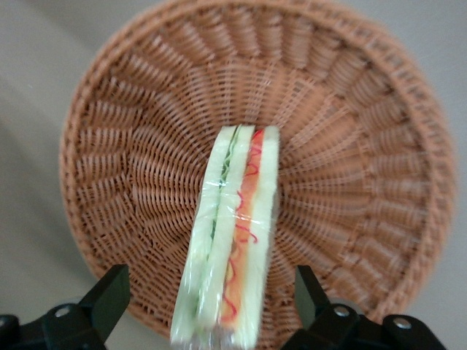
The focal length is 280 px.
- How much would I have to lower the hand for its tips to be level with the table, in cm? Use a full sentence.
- To bring its tips level with the table, the hand must descend 10.8 cm.
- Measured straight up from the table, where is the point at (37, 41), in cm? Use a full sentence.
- The point at (37, 41) is 0.0 cm above the table.
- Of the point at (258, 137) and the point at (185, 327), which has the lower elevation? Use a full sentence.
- Of the point at (258, 137) and the point at (185, 327), the point at (258, 137) is lower.
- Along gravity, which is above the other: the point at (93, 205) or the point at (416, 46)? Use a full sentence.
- The one that's higher is the point at (93, 205).
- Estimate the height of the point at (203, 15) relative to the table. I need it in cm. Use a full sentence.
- Measured up from the table, the point at (203, 15) is at 4.3 cm.
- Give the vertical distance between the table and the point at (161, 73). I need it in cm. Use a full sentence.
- Relative to the table, the height of the point at (161, 73) is 2.0 cm.
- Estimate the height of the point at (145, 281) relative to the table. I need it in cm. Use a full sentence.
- The point at (145, 281) is 3.1 cm above the table.
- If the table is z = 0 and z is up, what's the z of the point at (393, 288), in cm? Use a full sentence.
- Measured up from the table, the point at (393, 288) is at 4.2 cm.
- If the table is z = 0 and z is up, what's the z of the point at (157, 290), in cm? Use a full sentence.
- Relative to the table, the height of the point at (157, 290) is 3.1 cm.
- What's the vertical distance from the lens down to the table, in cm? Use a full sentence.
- The camera is 24.8 cm above the table.
